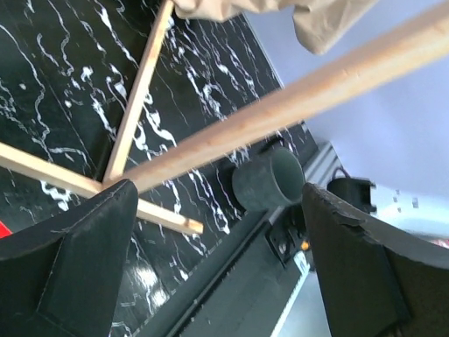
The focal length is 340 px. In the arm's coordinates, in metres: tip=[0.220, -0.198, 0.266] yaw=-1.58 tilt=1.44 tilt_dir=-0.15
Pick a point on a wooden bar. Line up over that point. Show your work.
Wooden bar: at (125, 134)
Where the gripper would land: (23, 260)
Error right in the picture ≈ 0.058 m
Error up in the picture ≈ 0.141 m
Picture right, in the arm's axes = (cos(yaw), sin(yaw)) = (cos(-1.58), sin(-1.58)) = (-0.009, -1.000)
Picture up, in the arm's axes = (-sin(yaw), cos(yaw)) = (1.000, -0.009)
Move = error right × picture right + error up × picture up = 0.058 × (-0.009, -1.000) + 0.141 × (1.000, -0.009) = (0.140, -0.059) m
Goal = tip + move = (0.220, -0.198) + (0.140, -0.059) = (0.360, -0.257) m
Length of the move = √(0.140² + (-0.059)²) = 0.152 m
Already lined up (within 0.02 m)? 0.152 ≥ 0.02, so no
